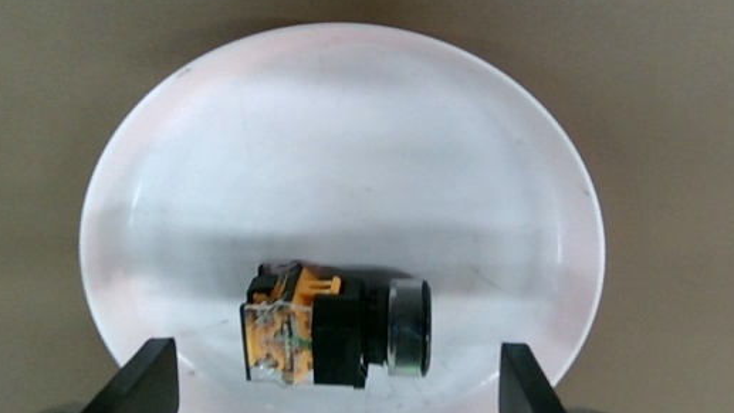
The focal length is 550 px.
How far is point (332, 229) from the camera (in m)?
0.207
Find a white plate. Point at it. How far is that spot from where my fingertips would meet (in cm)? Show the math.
Where the fingertips would meet: at (343, 355), depth ≈ 16.4 cm
White plate: at (342, 145), depth ≈ 19.5 cm
Ahead = object depth − fingertip depth = 19.5 − 16.4 = 3.1 cm
Right of the fingertips ≈ -0.2 cm
Down from the fingertips ≈ -6.3 cm
Total distance = √(ahead² + right² + down²) = √(3.1² + (-0.2)² + (-6.3)²) = 7.0 cm
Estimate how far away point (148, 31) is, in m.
0.185
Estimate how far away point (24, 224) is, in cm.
20.9
